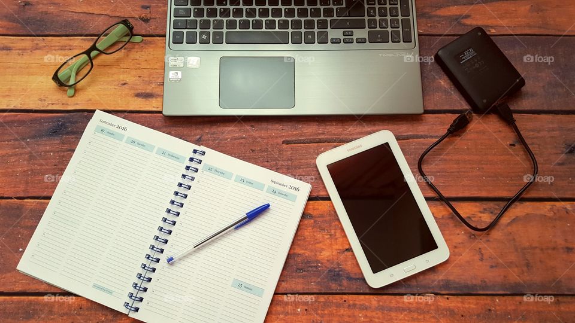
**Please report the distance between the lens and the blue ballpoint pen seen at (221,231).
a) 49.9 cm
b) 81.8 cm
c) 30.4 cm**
b) 81.8 cm

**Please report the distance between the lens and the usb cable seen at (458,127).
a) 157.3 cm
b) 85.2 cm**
b) 85.2 cm

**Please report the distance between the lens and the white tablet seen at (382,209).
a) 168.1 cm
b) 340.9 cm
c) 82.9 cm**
c) 82.9 cm

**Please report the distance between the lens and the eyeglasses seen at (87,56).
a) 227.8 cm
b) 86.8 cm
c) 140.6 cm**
b) 86.8 cm

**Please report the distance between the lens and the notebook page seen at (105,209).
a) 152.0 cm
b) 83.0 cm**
b) 83.0 cm

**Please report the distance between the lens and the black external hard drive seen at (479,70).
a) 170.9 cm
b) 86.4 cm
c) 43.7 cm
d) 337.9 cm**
b) 86.4 cm

